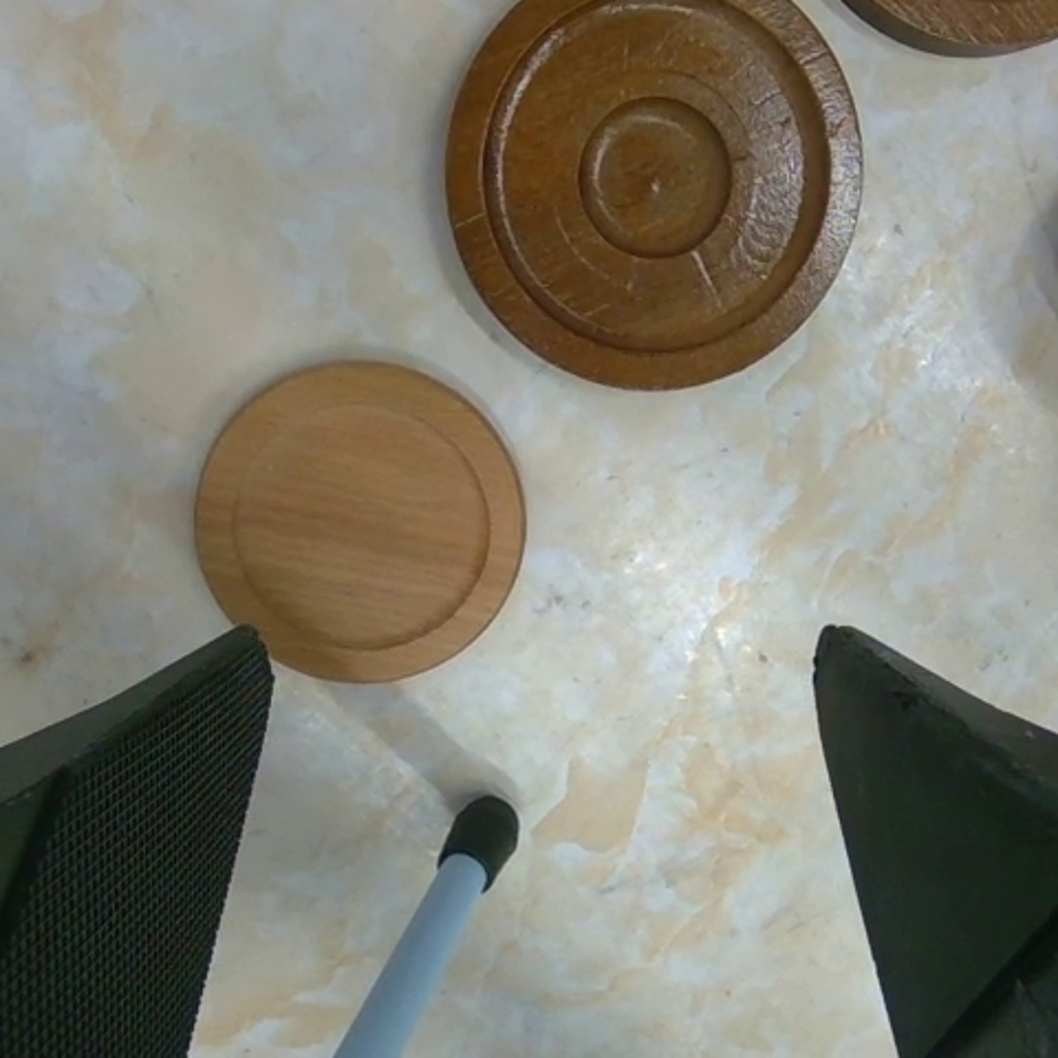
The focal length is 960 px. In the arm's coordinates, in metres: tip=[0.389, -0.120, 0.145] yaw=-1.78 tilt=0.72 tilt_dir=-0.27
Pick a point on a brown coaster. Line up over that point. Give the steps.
Brown coaster: pixel (651, 137)
Going straight down, the gripper lands at: (517, 534)
Error right in the picture: about 0.035 m
Error up in the picture: about 0.105 m
Picture right, in the arm's axes = (cos(yaw), sin(yaw)) = (cos(-1.78), sin(-1.78)) = (-0.208, -0.978)
Picture up, in the arm's axes = (-sin(yaw), cos(yaw)) = (0.978, -0.208)
Move = error right * picture right + error up * picture up = 0.035 * (-0.208, -0.978) + 0.105 * (0.978, -0.208) = (0.095, -0.056) m
Target = tip + move = (0.389, -0.120) + (0.095, -0.056) = (0.484, -0.176) m
Distance to move = sqrt(0.095^2 + (-0.056)^2) = 0.110 m
Lined up before the move (within 0.02 m)? 0.110 >= 0.02, so no
